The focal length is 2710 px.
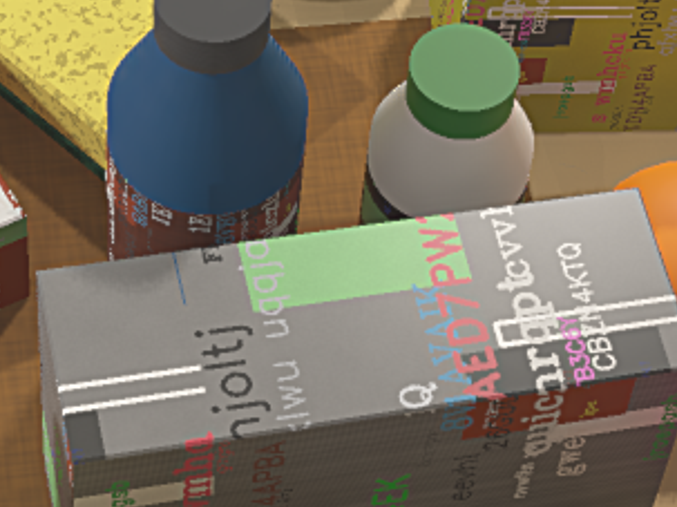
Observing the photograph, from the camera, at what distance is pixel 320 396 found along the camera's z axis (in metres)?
0.677

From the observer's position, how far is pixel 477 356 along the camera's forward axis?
687 mm

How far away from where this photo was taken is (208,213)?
72.1 cm

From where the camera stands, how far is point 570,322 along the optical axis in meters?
0.694

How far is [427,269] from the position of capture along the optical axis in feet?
2.299

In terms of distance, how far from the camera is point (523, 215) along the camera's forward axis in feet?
2.337

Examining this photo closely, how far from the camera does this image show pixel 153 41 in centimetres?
70.4

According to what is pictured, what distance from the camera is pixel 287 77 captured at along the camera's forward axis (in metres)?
0.715
